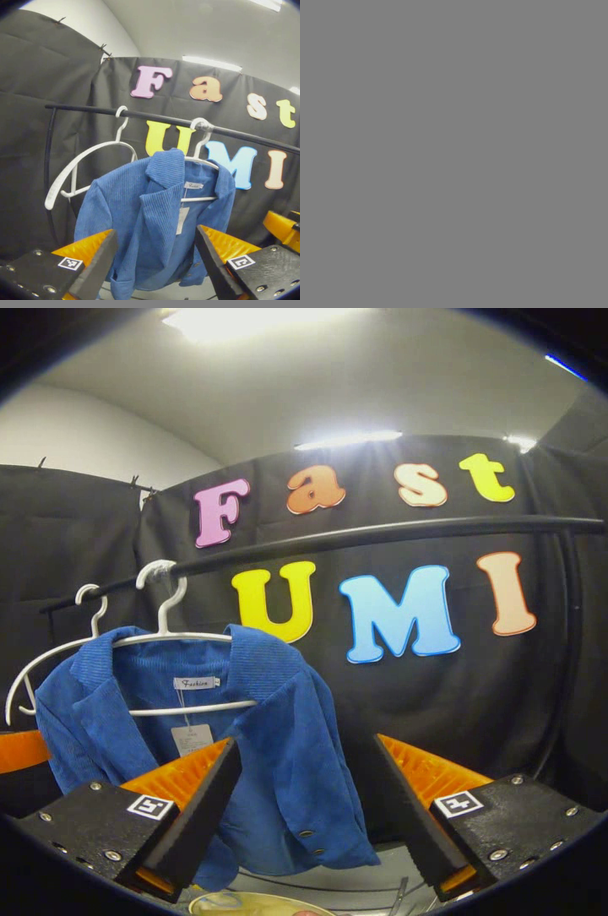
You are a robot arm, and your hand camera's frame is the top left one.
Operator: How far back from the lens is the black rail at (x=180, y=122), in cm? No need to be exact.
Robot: 32 cm
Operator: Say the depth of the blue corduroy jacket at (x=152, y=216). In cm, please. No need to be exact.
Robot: 23 cm
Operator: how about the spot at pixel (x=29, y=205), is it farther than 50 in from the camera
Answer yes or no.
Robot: No
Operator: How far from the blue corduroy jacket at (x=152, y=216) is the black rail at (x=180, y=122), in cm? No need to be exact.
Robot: 22 cm
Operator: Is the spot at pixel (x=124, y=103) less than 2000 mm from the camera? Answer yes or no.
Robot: Yes
